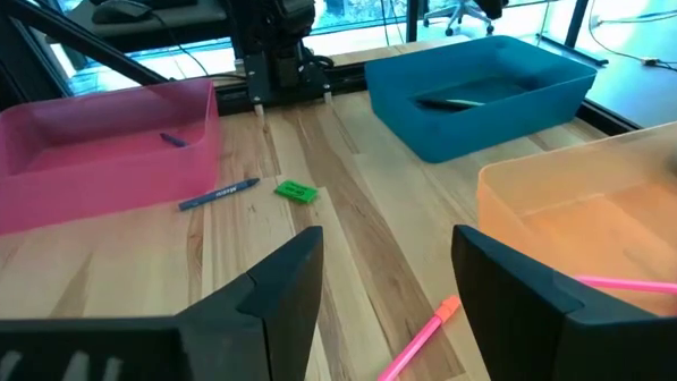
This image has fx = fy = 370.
Operator: In a horizontally mirrored copy of this shot, the pink pencil at (447,307) sits on which side of the pink stick at (649,285), left or right?
Robot: right
Operator: Rotate the picture 90 degrees clockwise. Does the pink stick at (649,285) end up below or above the pink pencil at (447,307)?
Robot: below
